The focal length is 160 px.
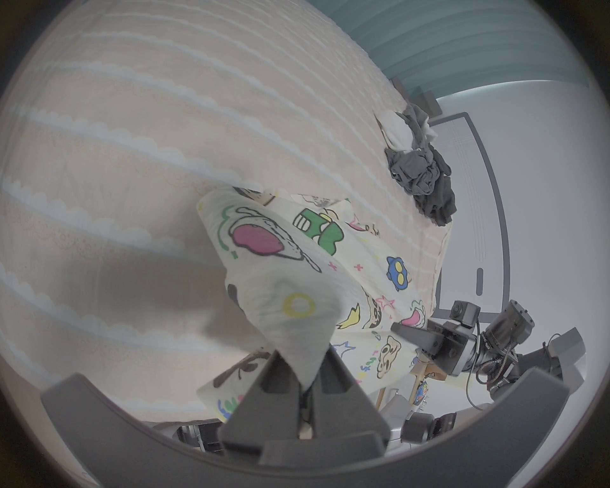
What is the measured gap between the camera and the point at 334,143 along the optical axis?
25.4 cm

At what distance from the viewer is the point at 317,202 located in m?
0.215

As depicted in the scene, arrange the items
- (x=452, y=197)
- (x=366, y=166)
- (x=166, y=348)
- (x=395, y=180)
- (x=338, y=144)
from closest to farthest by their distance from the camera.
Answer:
(x=166, y=348)
(x=338, y=144)
(x=366, y=166)
(x=395, y=180)
(x=452, y=197)

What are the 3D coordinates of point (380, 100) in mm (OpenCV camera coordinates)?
(291, -556, 472)

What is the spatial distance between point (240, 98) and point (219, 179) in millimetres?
117

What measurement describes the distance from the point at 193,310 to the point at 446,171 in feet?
2.559

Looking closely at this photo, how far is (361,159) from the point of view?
0.307 meters

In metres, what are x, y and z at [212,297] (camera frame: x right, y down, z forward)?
(-0.078, 0.045, 0.125)

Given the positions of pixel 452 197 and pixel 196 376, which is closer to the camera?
pixel 196 376

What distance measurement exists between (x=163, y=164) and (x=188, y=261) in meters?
0.086

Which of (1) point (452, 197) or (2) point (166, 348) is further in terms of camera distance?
(1) point (452, 197)

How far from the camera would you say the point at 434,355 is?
0.153 m

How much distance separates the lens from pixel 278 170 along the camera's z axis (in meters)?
0.182

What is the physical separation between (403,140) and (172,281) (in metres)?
0.613

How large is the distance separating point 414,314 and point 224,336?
21.0 centimetres

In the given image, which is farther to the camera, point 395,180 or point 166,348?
point 395,180

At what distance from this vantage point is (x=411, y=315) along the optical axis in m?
0.169

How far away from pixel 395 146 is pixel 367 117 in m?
0.127

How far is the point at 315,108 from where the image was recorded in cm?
23.3

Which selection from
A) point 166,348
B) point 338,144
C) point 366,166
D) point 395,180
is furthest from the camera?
point 395,180

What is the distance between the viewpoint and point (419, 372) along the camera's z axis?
61.7 centimetres

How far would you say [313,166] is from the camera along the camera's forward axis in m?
0.218

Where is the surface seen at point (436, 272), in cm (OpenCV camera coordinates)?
(69.9, 14.9, 72.7)
